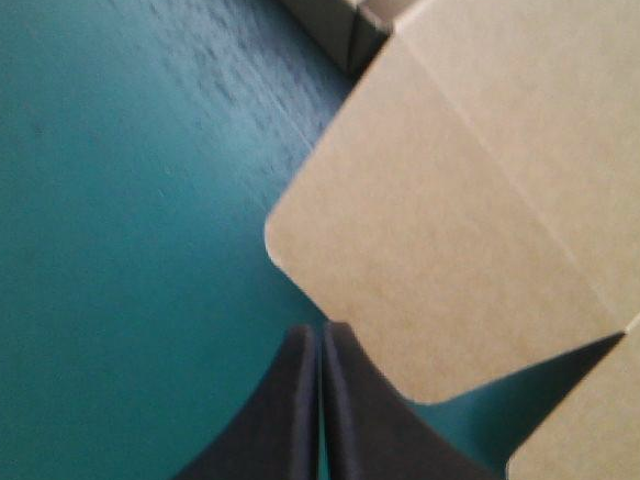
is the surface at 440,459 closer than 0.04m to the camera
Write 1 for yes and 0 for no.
0
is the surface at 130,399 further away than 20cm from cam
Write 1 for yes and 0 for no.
1
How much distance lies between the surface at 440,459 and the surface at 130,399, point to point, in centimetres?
27.4cm
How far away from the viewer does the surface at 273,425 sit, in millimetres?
79mm
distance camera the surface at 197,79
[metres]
0.312m
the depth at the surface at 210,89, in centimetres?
31.1cm
